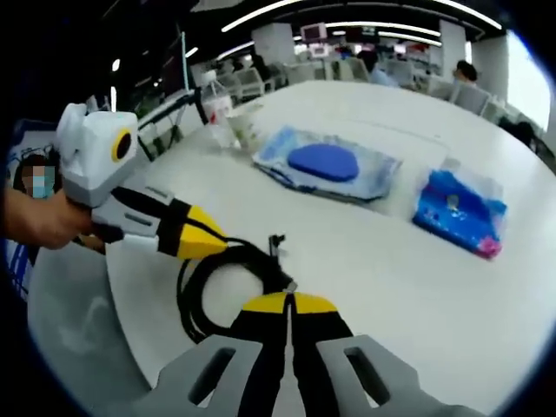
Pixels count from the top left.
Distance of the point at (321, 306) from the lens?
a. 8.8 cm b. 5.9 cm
a
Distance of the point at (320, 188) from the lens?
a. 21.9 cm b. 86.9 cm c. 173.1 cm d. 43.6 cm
a
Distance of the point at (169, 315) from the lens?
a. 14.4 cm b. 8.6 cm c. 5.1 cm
a
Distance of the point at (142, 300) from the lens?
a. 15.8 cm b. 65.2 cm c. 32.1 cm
a
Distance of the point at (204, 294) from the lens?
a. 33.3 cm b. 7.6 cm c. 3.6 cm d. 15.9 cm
d
